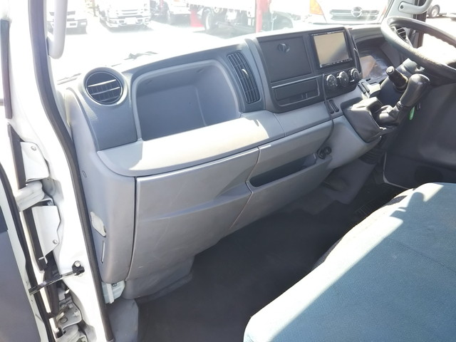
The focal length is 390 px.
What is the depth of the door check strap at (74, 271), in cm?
78.6
